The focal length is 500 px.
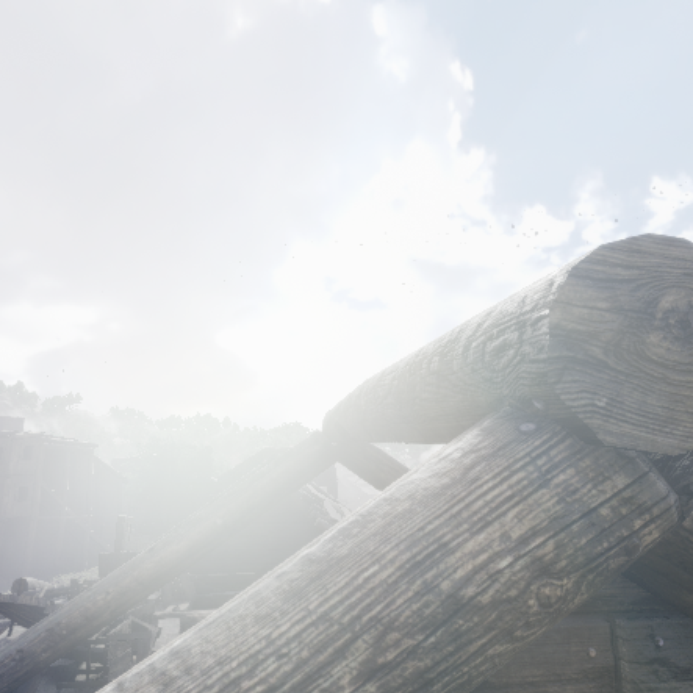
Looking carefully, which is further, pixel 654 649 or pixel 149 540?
pixel 149 540

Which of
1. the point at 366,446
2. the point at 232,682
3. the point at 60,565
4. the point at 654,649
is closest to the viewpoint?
the point at 232,682

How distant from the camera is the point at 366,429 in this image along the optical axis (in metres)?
3.28

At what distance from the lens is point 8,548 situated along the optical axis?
3259cm

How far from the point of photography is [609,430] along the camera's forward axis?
1.05 metres

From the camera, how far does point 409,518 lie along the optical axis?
1.06m

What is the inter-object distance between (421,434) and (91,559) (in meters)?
45.1

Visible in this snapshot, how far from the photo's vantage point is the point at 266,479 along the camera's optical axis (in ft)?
18.2

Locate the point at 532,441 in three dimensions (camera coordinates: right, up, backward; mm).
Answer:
(377, -201, -1104)

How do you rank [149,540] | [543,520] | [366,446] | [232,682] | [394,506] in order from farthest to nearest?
[149,540]
[366,446]
[394,506]
[543,520]
[232,682]

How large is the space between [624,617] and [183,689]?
3.32ft

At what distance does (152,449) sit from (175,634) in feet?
167

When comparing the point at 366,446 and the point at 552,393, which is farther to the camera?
the point at 366,446

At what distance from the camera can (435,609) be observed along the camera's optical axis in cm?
97

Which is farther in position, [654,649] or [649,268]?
[654,649]

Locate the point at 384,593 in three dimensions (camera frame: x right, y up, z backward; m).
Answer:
(0.06, -0.47, -0.97)

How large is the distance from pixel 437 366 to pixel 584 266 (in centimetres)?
71

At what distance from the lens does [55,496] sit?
34421 millimetres

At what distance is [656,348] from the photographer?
108 centimetres

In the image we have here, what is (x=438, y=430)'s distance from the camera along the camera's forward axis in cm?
192

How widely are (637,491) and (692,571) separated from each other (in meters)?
0.27

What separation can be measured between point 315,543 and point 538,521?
18.3 inches

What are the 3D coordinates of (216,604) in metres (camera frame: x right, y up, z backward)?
(-2.99, -5.85, -11.06)
